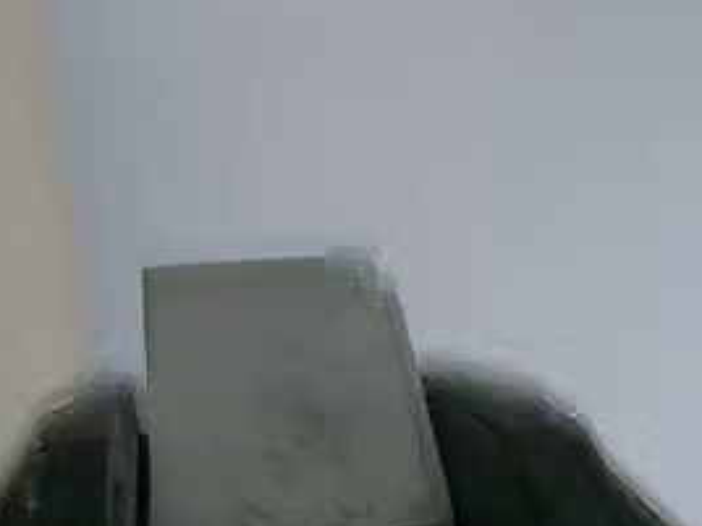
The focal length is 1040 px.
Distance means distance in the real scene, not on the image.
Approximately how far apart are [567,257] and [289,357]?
0.77m

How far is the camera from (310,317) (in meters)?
0.09

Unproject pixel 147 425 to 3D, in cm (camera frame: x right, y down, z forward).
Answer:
(-1.6, 1.3, 8.3)

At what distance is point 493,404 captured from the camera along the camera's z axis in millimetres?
83

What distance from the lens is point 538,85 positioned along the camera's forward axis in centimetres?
88.9

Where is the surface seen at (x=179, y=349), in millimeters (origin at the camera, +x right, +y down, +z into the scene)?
(-15, 7, 88)

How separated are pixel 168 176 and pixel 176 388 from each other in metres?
0.77

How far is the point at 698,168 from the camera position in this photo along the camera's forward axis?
0.87 m

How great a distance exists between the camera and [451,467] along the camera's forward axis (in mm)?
79

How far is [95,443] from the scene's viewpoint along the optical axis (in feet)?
0.26

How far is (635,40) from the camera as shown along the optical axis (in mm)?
894

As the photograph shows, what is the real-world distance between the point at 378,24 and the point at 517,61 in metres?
0.12

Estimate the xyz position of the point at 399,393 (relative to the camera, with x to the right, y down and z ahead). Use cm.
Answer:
(0.4, 1.1, 8.5)

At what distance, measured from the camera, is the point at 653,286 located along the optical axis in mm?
841

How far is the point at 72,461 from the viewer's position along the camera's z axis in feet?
0.25
